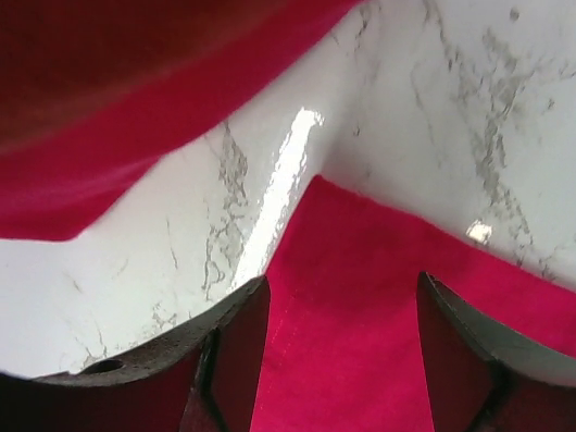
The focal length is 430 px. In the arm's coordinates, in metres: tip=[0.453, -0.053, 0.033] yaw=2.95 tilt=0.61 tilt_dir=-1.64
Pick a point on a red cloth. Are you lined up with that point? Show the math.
Red cloth: pixel (342, 418)
Where the gripper would land if it went straight down: (345, 268)
Gap right in the image ≈ -0.003 m
Gap up in the image ≈ -0.071 m
Image right, in the arm's axes = (cos(yaw), sin(yaw)) = (cos(2.95), sin(2.95)) = (-0.982, 0.190)
Image up, in the arm's axes = (-sin(yaw), cos(yaw)) = (-0.190, -0.982)
Move = gap right * image right + gap up * image up = -0.003 * (-0.982, 0.190) + (-0.071) * (-0.190, -0.982) = (0.016, 0.069) m
Goal = tip + move = (0.453, -0.053) + (0.016, 0.069) = (0.469, 0.016) m
Length of the move = sqrt(0.016^2 + 0.069^2) = 0.071 m
Lined up (within 0.02 m)? 0.071 >= 0.02, so no
